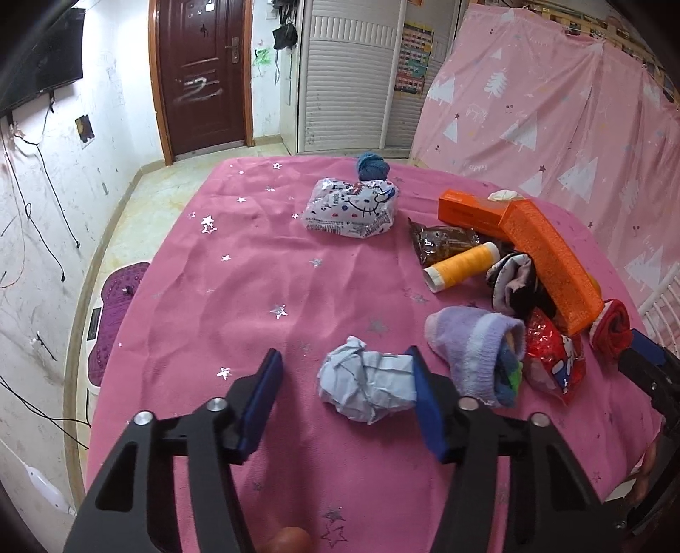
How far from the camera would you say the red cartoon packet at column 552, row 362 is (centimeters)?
The red cartoon packet at column 552, row 362 sits about 10.3 centimeters away.
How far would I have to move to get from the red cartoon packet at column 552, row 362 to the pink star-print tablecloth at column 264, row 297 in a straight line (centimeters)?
The distance is about 16.9 centimeters.
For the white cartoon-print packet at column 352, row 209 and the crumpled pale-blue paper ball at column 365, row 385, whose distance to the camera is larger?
The farther one is the white cartoon-print packet.
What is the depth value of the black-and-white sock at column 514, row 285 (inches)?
4.7 inches from the camera.
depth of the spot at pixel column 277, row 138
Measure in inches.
That's 86.0 inches.
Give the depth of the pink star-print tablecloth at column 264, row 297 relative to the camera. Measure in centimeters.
The depth is 14.7 centimeters.
